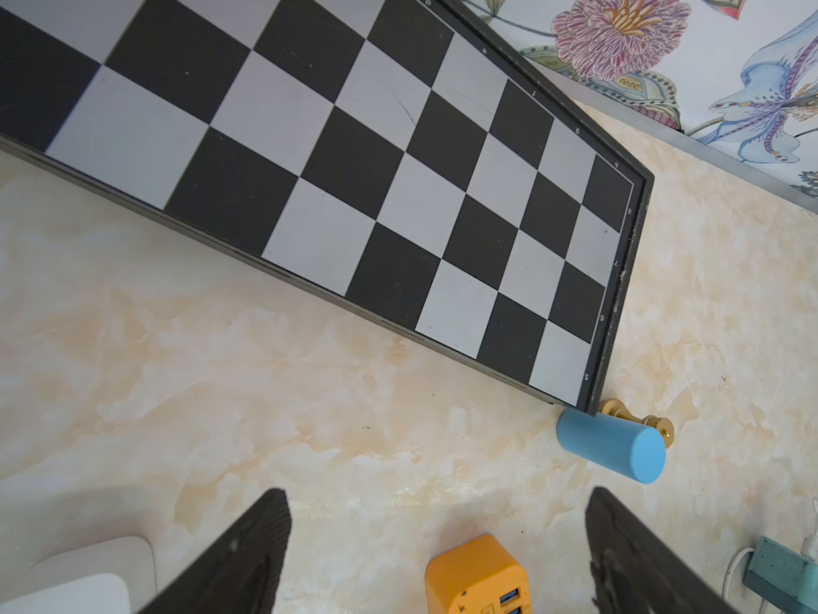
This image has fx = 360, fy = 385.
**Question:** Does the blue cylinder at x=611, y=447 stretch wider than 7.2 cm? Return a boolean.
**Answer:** false

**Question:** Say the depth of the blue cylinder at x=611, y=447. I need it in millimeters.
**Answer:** 207 mm or so.

